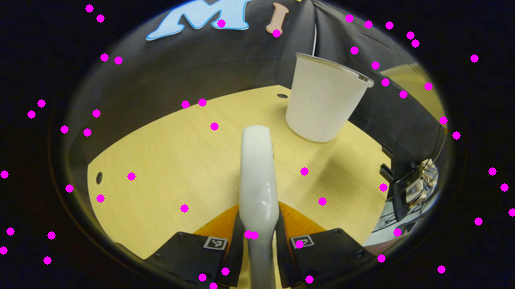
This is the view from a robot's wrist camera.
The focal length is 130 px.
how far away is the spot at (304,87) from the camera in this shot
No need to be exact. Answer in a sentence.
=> In this image, the depth of the spot at (304,87) is roughly 29 centimetres.
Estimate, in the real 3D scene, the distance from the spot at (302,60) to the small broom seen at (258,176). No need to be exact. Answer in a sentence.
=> A straight line from the spot at (302,60) to the small broom seen at (258,176) would be 32 centimetres long.
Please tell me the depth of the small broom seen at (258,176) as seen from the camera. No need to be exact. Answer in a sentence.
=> The camera's distance to the small broom seen at (258,176) comes out to 13 centimetres.
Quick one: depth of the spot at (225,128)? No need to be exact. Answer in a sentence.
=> The spot at (225,128) is at a depth of 39 centimetres.
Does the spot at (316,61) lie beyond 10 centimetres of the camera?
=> Yes
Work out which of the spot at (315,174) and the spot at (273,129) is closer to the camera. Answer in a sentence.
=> Comparing the spot at (315,174) with the spot at (273,129), the nearer to the camera is the spot at (315,174).
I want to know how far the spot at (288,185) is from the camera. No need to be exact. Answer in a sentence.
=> Looking through the camera, the spot at (288,185) is about 27 centimetres away.
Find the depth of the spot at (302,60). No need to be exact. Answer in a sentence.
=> The estimated depth of the spot at (302,60) from the camera is 24 centimetres.
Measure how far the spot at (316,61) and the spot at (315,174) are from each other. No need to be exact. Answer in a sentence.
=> The 3D distance between the spot at (316,61) and the spot at (315,174) comes to 32 centimetres.
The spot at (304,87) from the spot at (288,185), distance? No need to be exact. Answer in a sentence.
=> The segment joining the spot at (304,87) and the spot at (288,185) has a length of 28 centimetres.
